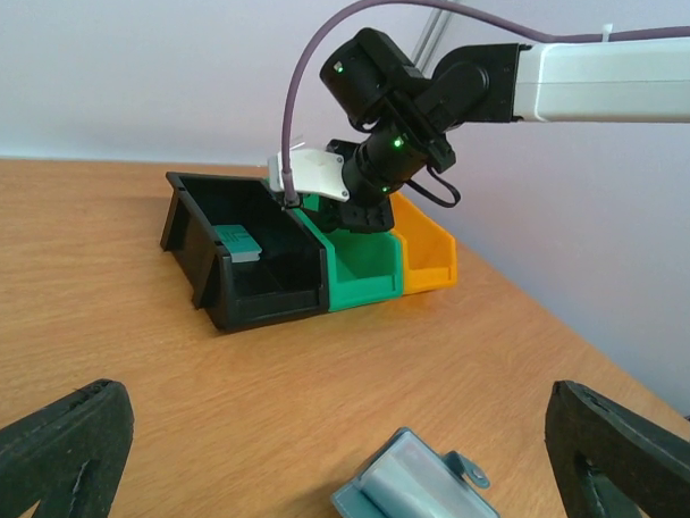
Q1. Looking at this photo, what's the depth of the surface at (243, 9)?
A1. approximately 59.1 centimeters

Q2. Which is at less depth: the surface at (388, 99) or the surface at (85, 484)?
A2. the surface at (85, 484)

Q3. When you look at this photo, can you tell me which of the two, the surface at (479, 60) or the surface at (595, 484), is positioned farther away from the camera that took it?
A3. the surface at (479, 60)

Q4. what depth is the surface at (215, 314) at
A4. approximately 40.7 centimeters

